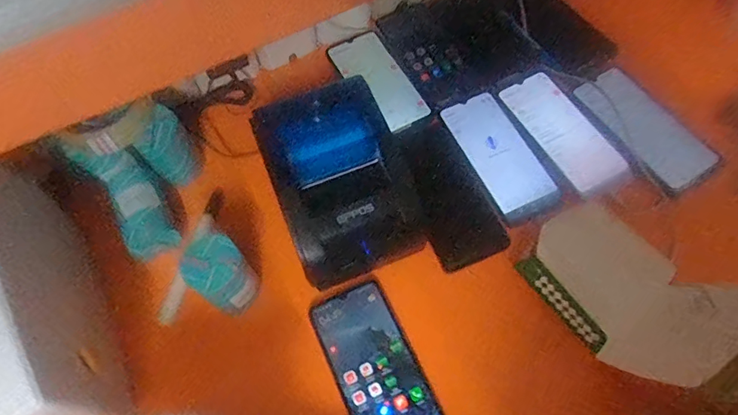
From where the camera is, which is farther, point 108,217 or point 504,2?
point 504,2

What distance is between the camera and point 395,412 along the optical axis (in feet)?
1.33

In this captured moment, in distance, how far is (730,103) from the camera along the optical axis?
0.59 m

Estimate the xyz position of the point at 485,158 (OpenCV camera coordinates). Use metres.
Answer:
(0.126, -0.053, 0.505)

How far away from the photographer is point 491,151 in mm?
506

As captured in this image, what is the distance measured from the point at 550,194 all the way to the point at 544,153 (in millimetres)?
46

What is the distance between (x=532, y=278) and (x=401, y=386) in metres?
0.15

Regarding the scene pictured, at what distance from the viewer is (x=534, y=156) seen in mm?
495

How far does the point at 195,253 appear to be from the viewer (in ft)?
1.31

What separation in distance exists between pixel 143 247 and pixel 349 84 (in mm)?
256

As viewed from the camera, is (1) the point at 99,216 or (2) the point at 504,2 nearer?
(1) the point at 99,216

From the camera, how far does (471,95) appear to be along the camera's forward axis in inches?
21.44

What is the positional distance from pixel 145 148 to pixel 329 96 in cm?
19.6

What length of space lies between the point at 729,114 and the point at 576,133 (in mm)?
278

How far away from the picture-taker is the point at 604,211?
452 mm

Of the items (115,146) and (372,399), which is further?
(115,146)

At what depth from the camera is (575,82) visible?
55.0 cm

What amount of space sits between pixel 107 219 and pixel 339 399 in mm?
290

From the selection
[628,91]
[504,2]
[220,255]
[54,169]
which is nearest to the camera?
[220,255]

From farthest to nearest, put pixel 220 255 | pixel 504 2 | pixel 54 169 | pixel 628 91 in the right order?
pixel 504 2
pixel 628 91
pixel 54 169
pixel 220 255

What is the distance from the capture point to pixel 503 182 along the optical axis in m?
0.50

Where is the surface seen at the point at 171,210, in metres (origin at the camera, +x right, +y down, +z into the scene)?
(-0.204, 0.003, 0.486)

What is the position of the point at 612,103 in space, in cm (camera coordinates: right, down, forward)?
(25.7, -10.9, 49.0)
